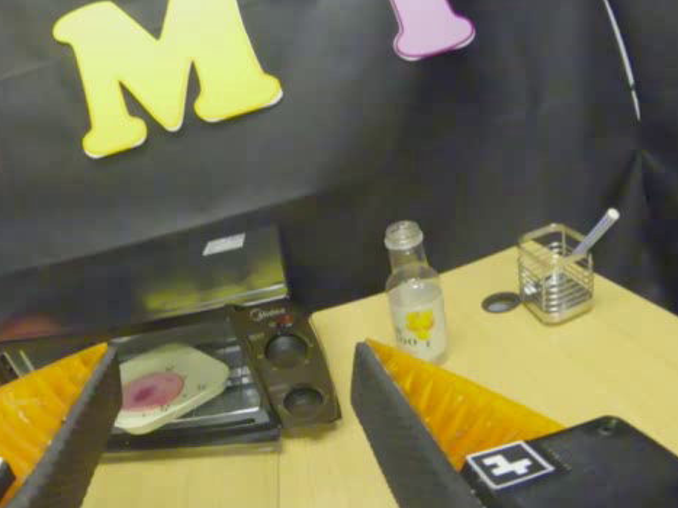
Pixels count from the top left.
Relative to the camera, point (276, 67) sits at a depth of 0.688 meters.
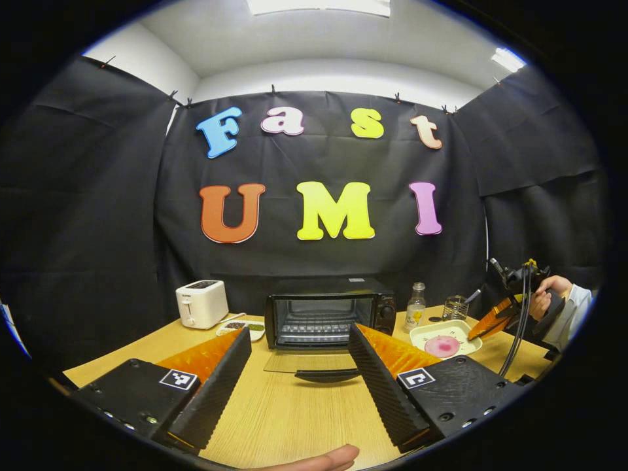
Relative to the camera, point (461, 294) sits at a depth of 0.832 meters.
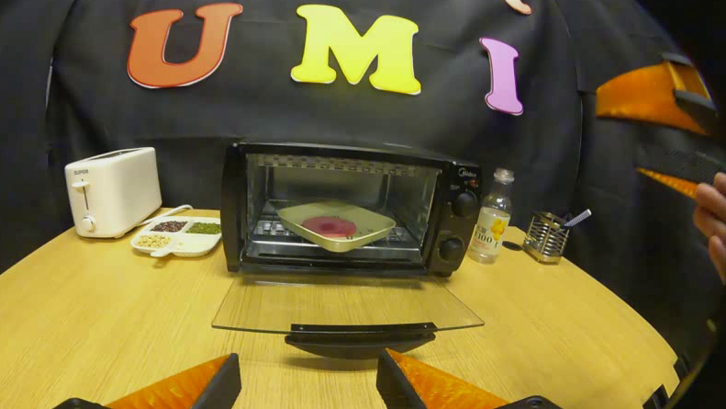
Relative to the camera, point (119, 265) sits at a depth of 0.312 meters.
